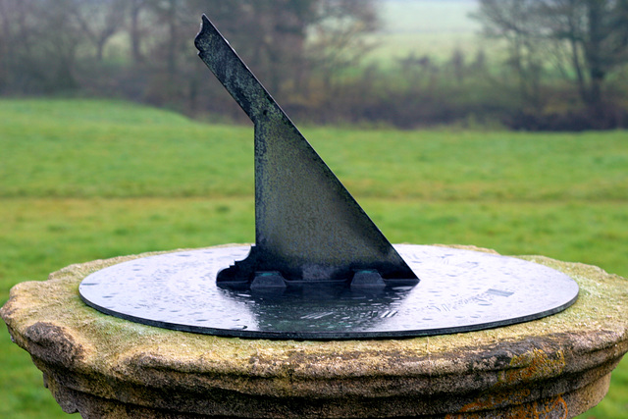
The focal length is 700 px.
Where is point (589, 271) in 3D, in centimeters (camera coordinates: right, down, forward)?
(141, 32, 358)

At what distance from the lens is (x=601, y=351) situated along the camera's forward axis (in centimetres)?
239

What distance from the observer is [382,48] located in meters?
19.9

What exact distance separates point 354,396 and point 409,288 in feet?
2.70

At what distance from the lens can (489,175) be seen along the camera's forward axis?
472 inches

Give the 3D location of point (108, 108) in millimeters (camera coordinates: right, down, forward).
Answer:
(-5320, -2616, 18094)

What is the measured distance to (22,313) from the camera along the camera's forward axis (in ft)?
9.17

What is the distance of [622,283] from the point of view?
3.31 metres

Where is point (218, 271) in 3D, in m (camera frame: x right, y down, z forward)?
(-0.43, 0.28, 3.13)

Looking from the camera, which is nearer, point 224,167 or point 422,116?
point 224,167

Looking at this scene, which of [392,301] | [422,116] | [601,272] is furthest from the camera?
[422,116]

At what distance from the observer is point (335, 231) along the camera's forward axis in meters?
2.85

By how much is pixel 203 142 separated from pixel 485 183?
6003mm

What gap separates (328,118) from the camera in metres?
18.2

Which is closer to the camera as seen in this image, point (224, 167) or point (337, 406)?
point (337, 406)

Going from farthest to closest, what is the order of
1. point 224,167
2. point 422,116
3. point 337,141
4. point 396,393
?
point 422,116
point 337,141
point 224,167
point 396,393

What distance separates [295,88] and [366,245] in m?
16.0

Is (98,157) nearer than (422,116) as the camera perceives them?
Yes

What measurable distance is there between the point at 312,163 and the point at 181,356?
0.99m

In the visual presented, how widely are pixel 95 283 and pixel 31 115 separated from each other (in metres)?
14.8

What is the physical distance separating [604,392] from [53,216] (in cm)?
781

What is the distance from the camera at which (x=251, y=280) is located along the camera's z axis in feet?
9.68

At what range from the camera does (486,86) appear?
60.2ft
